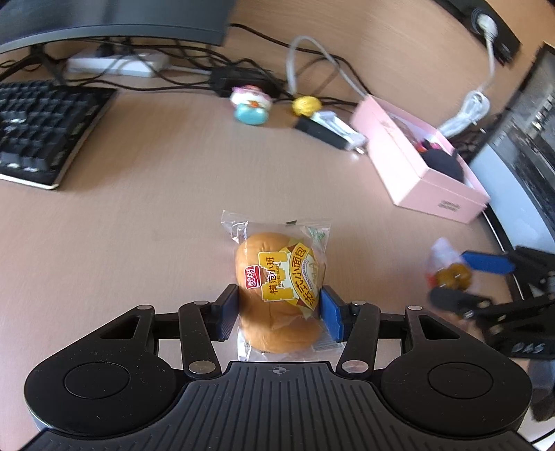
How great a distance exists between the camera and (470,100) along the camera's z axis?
0.38m

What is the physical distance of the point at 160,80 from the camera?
31.4 centimetres

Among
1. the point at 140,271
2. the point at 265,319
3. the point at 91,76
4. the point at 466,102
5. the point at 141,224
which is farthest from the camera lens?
the point at 466,102

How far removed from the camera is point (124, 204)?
0.598 feet

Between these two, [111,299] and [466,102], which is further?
[466,102]

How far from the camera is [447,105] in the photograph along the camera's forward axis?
0.42 metres

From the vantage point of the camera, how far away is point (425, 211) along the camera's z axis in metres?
0.32

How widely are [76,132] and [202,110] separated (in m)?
0.16

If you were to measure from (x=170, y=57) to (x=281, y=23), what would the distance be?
190 mm

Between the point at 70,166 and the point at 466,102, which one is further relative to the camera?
the point at 466,102

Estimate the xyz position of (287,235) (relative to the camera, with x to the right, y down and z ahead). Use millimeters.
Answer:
(6, 2, 151)

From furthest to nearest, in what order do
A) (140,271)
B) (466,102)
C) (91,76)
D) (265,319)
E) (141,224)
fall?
(466,102) → (91,76) → (141,224) → (140,271) → (265,319)

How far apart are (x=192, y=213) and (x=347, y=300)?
5.54 inches

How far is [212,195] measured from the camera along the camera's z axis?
21.8cm

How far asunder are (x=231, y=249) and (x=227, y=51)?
35.7cm

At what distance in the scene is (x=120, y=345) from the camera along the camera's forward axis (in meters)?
0.06

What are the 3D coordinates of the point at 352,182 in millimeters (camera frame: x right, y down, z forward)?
(91, -58, 302)

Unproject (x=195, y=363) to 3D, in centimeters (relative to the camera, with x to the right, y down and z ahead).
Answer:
(-2.2, 3.5, 6.1)

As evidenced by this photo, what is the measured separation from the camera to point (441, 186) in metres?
0.29

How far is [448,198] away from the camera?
0.30 m

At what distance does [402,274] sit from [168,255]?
0.21 metres

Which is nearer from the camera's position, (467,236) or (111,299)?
(111,299)

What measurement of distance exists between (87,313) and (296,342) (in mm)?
129
